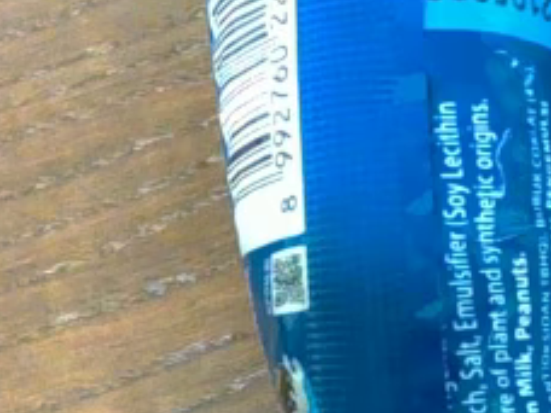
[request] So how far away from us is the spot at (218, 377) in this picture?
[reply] About 123 mm.
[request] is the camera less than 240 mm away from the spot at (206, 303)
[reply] yes
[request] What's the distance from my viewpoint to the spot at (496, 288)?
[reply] It's 72 mm away.
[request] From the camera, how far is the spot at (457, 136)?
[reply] Maybe 74 mm.
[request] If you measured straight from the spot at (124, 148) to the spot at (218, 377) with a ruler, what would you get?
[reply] 40 mm or so.
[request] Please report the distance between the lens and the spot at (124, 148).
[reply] Roughly 135 mm from the viewpoint.
